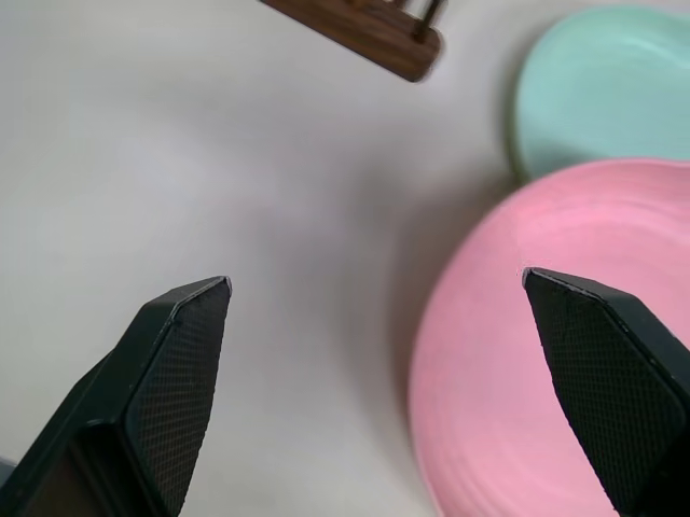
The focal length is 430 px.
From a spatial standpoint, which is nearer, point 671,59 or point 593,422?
point 593,422

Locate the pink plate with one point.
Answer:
(498,355)

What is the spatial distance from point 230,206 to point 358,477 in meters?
0.135

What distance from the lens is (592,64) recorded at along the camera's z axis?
248 mm

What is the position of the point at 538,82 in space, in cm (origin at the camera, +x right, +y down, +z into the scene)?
(11.5, -10.1, 24.3)

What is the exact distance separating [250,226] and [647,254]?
0.656ft

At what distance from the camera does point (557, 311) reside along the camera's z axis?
0.288 feet

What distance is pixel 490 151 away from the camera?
231 millimetres

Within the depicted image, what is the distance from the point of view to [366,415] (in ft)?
0.621

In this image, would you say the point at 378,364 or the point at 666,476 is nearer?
the point at 666,476

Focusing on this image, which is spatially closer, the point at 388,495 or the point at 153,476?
the point at 153,476

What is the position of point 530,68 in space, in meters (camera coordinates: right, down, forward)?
(0.112, -0.110, 0.245)

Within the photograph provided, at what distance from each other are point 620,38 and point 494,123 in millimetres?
102

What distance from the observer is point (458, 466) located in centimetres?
18.7

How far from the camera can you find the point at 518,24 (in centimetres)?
25.6

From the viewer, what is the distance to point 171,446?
0.067 m

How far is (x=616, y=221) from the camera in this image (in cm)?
21.2

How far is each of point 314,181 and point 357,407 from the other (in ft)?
0.361
